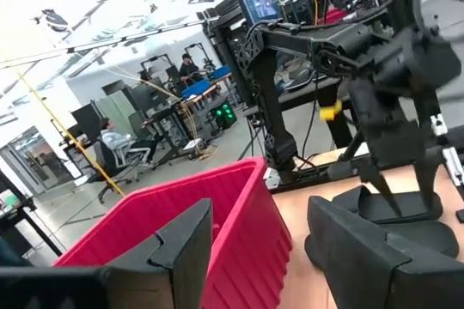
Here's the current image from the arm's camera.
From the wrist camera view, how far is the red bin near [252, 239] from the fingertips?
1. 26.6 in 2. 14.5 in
2
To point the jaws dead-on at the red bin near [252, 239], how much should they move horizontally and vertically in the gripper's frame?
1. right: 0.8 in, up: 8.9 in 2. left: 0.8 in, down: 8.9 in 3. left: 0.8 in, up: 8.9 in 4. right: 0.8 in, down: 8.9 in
4
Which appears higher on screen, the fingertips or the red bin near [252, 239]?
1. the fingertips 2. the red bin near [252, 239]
1
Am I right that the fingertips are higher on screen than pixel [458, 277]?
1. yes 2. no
1
